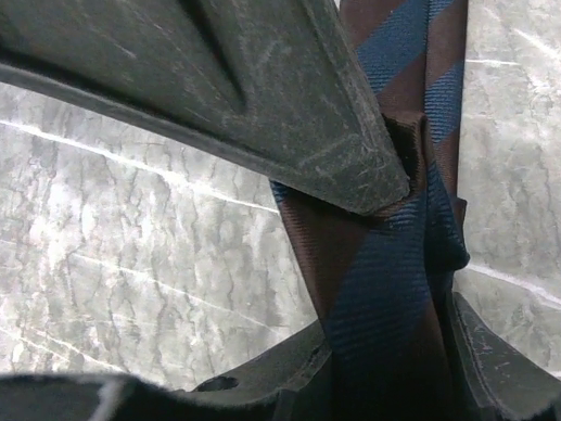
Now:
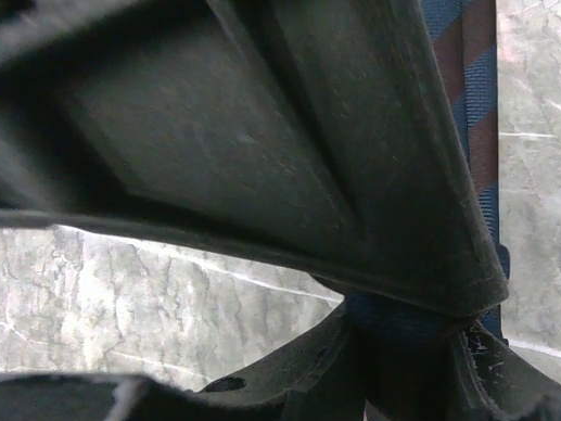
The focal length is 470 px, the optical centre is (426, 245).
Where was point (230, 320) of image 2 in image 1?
[186, 229]
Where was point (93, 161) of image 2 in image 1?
moved
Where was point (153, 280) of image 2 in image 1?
[119, 189]
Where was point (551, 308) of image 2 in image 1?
[496, 231]
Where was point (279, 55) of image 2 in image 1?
moved
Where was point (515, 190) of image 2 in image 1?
[473, 115]
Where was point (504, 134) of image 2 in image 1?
[468, 60]
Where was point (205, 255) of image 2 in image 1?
[169, 167]
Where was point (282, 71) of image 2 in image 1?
moved
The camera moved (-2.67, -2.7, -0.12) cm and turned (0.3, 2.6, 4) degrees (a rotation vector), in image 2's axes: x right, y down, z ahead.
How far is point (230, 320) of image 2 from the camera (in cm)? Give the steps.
Same point in image 1: (186, 229)
Lens distortion: small
Corrected for the turn = (186, 229) rotated by (-0.3, -2.6, -4) degrees = (158, 249)
Shift in x = 158 - 230 = -72 px
Pixels from centre = 158 - 426 = -268 px
Depth = (focal length * move right - pixels from centre * move ahead) / shift = (470 * (-2.67) - (-268) * (-0.12)) / (-72) = (-1254.9 - 32.16) / (-72) = -1287.06 / (-72) = 17.9 cm
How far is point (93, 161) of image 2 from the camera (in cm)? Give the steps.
Same point in image 1: it moved, so can't triangulate
Estimated depth ≈ 7.2 cm
